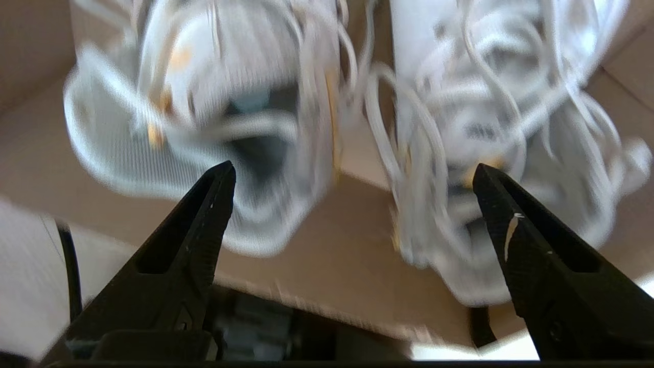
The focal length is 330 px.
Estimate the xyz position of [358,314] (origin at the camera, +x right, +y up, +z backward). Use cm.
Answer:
(1.9, -8.2, -20.8)

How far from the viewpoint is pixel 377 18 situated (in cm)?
18.5

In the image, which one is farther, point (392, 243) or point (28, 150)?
point (392, 243)

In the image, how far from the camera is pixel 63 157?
0.623ft

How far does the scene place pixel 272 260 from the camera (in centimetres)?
21.1

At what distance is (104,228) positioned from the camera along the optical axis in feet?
0.574

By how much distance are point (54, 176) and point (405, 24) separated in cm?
21.0

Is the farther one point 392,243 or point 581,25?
point 392,243

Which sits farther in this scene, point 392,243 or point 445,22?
point 392,243

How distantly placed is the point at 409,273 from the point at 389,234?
34mm

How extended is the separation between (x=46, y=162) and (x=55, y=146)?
0.013m

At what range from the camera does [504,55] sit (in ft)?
0.540

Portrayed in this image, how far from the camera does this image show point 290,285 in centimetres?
20.4

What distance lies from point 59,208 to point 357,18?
0.191 metres

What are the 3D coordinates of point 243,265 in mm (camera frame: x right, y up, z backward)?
(-51, -49, -200)

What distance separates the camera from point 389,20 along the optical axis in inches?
7.16

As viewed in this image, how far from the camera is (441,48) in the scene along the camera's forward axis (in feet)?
0.552

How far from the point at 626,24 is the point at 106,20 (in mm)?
293

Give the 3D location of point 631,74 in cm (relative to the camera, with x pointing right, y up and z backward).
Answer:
(16.8, 6.1, -18.1)

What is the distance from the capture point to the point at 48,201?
17.2 centimetres

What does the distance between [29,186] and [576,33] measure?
0.970 ft
